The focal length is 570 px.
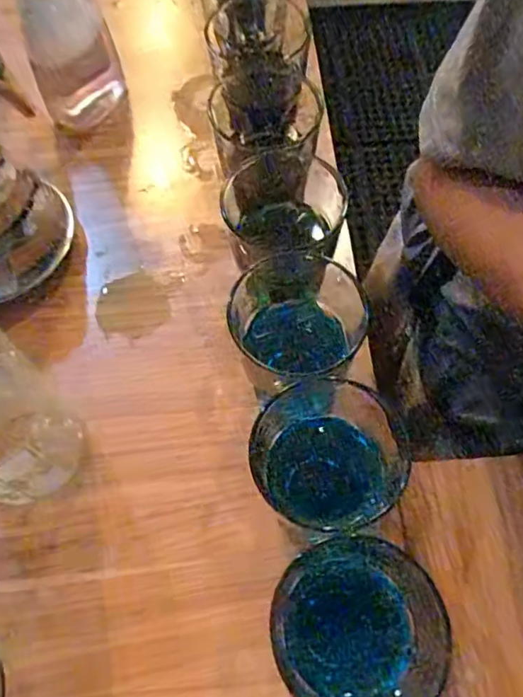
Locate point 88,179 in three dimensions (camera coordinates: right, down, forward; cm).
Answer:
(-17.4, -17.1, 57.5)

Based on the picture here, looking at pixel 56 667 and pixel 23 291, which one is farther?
pixel 23 291

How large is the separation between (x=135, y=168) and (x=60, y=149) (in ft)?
0.266

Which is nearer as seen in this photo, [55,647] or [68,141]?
[55,647]

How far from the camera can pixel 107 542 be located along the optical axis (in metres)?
0.420

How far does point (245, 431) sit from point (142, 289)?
0.164 m

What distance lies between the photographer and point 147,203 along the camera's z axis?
1.831 ft

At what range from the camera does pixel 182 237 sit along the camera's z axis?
54.0 cm

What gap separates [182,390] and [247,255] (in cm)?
12.3

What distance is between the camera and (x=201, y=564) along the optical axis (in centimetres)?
41.1

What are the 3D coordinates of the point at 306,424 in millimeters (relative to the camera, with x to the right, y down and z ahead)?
(30, 51, 381)

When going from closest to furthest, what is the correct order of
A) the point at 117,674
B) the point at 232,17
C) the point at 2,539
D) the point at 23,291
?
the point at 117,674 < the point at 2,539 < the point at 23,291 < the point at 232,17

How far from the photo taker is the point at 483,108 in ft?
0.958

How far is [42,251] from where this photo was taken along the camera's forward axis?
49.8cm

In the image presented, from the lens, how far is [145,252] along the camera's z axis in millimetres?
538

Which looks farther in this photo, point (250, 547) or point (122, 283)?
point (122, 283)

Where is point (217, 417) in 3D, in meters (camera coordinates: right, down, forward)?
(-0.035, 0.056, 0.460)

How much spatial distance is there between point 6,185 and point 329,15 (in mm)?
291

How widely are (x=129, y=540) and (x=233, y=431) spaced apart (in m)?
0.110

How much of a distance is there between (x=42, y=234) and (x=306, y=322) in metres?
0.252

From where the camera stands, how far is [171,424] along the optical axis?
1.500 feet

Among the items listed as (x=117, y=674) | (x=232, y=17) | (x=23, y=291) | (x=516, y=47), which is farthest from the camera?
(x=232, y=17)

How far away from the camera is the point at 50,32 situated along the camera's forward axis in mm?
573
